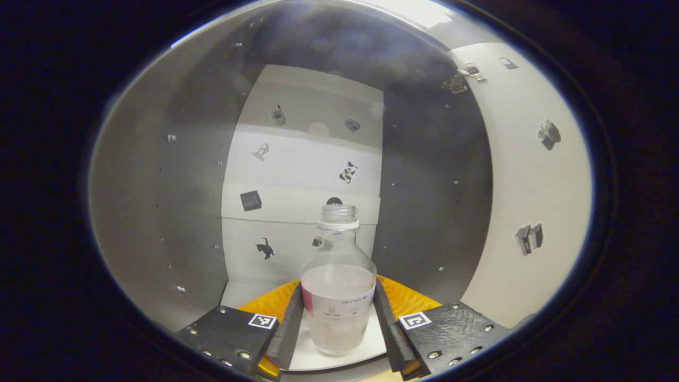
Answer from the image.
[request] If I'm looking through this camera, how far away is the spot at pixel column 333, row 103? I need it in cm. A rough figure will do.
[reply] about 38 cm
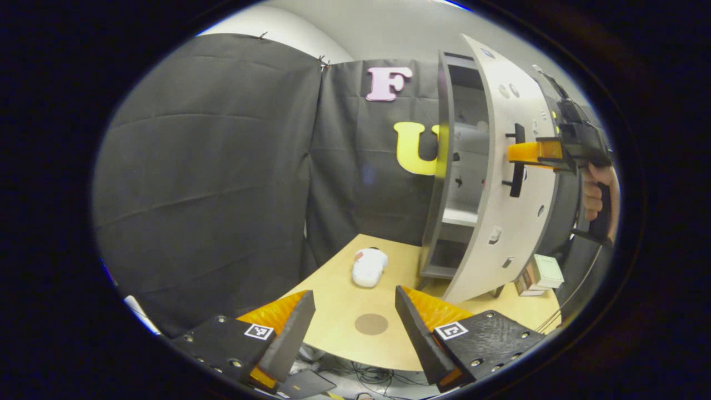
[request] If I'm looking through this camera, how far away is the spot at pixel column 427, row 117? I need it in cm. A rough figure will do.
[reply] about 82 cm
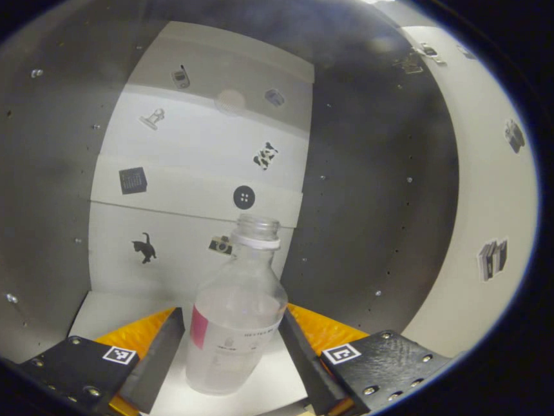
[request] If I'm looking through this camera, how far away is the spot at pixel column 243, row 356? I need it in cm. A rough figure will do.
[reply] about 10 cm
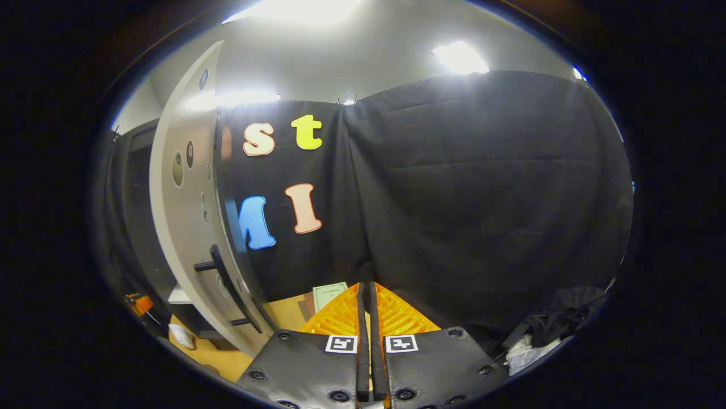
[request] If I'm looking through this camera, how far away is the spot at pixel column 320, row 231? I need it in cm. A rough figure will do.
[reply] about 97 cm
